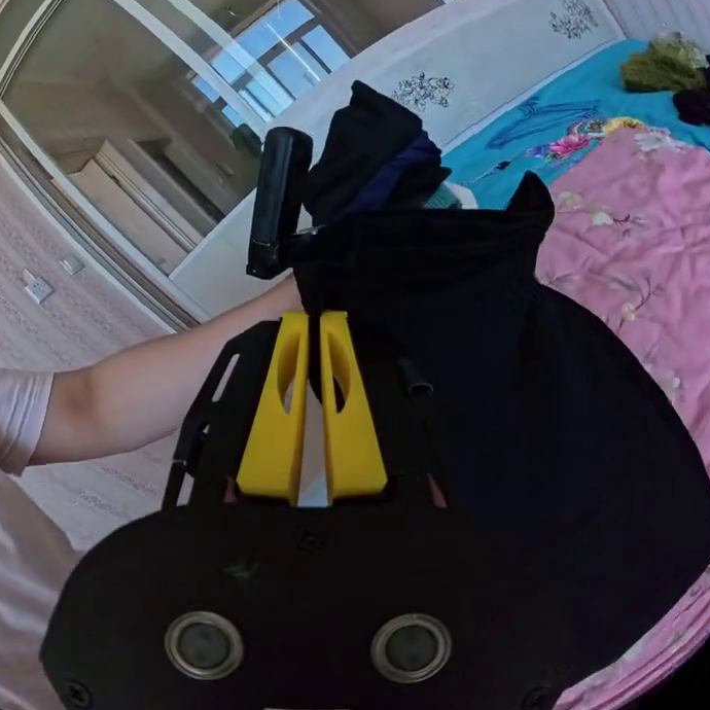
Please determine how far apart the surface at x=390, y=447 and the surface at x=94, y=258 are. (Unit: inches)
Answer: ~65.8in
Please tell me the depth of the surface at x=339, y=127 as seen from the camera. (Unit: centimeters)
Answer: ~50.6cm
